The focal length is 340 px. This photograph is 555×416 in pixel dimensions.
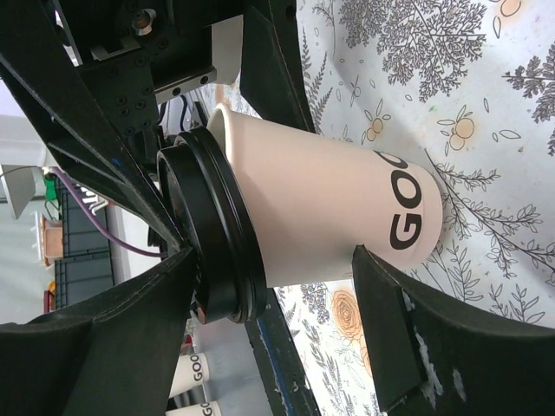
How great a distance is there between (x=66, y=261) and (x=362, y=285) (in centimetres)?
260.6

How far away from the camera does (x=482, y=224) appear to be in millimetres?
165

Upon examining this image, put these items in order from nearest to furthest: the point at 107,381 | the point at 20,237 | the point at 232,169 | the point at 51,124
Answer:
the point at 107,381
the point at 232,169
the point at 51,124
the point at 20,237

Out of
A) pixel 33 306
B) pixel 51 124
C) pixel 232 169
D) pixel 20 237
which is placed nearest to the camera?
pixel 232 169

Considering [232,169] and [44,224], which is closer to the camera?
[232,169]

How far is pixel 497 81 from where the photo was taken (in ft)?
0.50

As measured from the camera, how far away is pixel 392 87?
20.6 centimetres

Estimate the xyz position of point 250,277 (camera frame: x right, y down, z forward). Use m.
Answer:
(-0.010, 0.025, 0.129)

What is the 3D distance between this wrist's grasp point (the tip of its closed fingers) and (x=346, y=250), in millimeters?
32

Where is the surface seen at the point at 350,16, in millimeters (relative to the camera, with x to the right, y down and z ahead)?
(50, -134, 231)

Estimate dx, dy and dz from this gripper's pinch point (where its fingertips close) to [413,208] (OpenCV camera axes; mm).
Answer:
(66, -21, 14)

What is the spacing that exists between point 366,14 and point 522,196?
14.9 cm

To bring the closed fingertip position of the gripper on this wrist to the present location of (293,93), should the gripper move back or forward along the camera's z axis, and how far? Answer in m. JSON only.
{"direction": "forward", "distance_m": 0.034}

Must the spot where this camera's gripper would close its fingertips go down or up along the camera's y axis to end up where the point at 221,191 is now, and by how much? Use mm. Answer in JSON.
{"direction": "up", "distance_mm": 27}

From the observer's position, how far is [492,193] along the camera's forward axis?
0.16m

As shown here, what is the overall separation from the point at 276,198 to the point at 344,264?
0.158 feet

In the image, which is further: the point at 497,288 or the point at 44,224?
the point at 44,224

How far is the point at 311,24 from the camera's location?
27.2 cm

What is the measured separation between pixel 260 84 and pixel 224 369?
561 mm

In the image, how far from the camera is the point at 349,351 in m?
0.27

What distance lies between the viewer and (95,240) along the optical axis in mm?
2419

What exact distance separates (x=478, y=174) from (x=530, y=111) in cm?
3.4

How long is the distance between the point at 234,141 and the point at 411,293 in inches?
3.26

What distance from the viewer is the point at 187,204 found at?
12.6 centimetres

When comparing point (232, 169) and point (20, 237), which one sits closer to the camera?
point (232, 169)

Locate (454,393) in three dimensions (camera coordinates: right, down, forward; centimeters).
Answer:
(3.5, 3.6, 6.6)

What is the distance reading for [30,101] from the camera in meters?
0.14
